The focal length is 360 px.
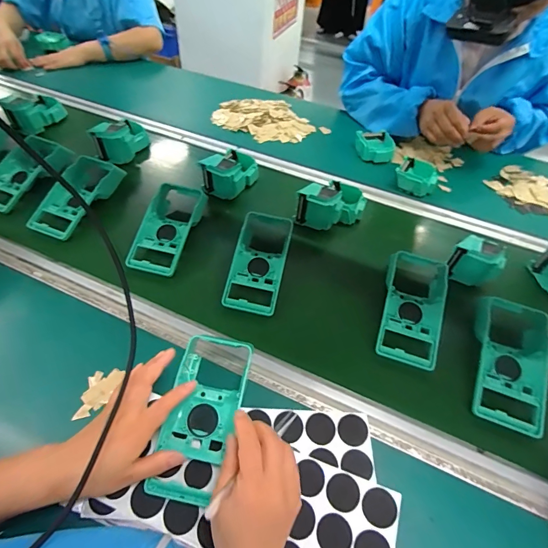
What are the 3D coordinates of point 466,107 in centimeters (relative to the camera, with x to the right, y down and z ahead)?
(45.0, -39.0, 84.2)

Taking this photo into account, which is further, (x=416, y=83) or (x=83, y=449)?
(x=416, y=83)

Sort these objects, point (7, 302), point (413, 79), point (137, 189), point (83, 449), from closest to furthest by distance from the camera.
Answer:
point (83, 449) < point (7, 302) < point (137, 189) < point (413, 79)

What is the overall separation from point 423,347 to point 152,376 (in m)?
0.37

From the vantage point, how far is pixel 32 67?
39.31 inches

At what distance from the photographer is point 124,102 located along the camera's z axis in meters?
1.05

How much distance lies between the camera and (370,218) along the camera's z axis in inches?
28.06

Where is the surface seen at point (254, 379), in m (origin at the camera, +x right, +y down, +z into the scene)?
(-0.026, 0.140, 0.480)

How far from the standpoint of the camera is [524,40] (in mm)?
741

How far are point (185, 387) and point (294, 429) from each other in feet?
0.45

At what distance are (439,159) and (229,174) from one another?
51.3 cm

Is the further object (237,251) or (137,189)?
(137,189)

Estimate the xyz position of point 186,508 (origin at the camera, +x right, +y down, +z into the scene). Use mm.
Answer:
(-90, 239, 368)

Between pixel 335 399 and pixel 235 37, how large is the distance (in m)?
1.83

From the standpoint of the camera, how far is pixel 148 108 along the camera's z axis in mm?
1061

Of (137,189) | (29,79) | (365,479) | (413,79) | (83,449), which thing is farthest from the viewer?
(29,79)

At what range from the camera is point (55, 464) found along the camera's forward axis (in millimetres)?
335

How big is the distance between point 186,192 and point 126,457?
0.43 metres

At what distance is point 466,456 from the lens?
447 millimetres

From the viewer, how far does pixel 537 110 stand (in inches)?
33.27

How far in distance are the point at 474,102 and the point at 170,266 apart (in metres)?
0.78

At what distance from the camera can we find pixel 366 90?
34.81 inches

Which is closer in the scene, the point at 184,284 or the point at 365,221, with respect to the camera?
the point at 184,284
